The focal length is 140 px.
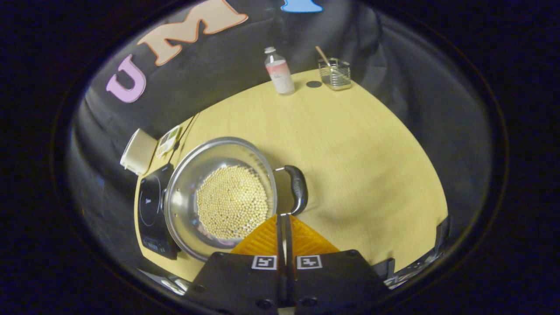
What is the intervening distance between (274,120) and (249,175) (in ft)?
0.602

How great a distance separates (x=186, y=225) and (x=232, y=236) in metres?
0.119

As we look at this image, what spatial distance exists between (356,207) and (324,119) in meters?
0.234

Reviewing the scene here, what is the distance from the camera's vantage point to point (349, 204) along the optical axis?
0.206m

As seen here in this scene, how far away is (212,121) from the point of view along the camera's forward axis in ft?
1.517

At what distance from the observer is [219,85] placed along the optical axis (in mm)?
457

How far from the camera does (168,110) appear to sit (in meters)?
0.460

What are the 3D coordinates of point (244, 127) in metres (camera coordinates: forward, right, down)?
(0.384, -0.104, -0.109)

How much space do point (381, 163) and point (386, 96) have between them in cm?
55.6

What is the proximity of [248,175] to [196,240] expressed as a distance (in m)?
0.208

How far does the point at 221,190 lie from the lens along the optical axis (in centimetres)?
28.8

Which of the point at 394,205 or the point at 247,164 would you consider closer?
the point at 394,205

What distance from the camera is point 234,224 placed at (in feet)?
0.792

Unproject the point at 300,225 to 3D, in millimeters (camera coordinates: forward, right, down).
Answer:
(116, 18, 68)

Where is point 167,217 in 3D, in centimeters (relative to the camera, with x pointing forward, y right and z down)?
(21.2, -25.3, 14.4)

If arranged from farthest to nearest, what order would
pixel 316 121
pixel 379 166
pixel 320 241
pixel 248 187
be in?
pixel 316 121
pixel 248 187
pixel 379 166
pixel 320 241

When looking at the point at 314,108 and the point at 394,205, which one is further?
the point at 314,108

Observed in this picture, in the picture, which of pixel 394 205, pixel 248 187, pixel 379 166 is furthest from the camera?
pixel 248 187

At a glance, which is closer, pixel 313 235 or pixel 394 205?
pixel 313 235

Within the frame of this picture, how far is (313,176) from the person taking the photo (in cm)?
25.4

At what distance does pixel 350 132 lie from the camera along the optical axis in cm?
27.7

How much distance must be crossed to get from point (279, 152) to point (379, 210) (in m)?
0.238

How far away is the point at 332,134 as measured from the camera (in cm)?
28.7
